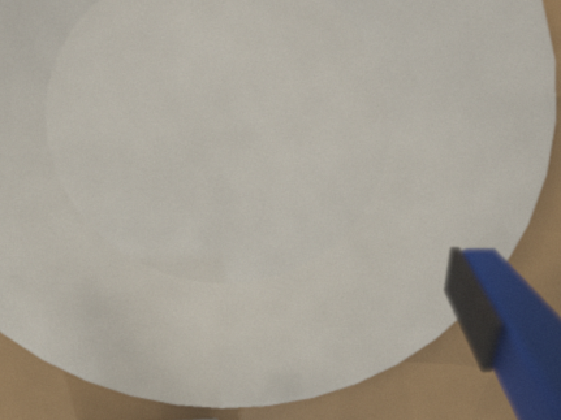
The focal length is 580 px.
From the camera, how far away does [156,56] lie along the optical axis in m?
0.144

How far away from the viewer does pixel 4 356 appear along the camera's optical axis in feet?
0.643

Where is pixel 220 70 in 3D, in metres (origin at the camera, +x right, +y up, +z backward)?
(-0.015, 0.035, -0.146)

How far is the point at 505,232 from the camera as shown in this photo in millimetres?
152

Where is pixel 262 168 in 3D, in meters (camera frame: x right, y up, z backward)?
(-0.005, 0.011, -0.159)

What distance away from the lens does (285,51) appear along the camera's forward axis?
14.4 cm

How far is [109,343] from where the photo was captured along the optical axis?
0.569ft

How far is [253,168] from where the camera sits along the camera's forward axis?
0.523 feet

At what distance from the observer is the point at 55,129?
153 mm

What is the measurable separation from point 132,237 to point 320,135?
63mm

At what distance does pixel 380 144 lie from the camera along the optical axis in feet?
0.514
